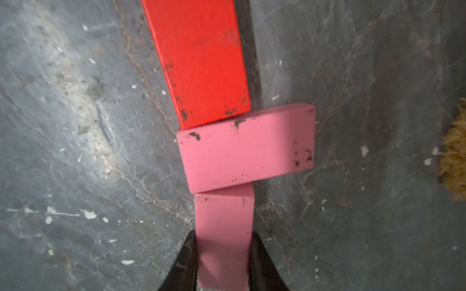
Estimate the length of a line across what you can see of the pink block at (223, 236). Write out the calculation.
Real size ≈ 2.8 cm
Endpoints: (196, 236), (251, 236)
Size in the image = 251 - 196 = 55 px
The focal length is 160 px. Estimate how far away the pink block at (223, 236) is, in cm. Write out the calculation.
Depth = focal length * real size / size in the image = 160 * 2.8 / 55 = 8.1 cm
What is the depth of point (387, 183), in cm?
11.1
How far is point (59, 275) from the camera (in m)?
0.098
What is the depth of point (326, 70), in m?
0.083
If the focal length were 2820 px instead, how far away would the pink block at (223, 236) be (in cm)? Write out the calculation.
Depth = focal length * real size / size in the image = 2820 * 2.8 / 55 = 143.6 cm
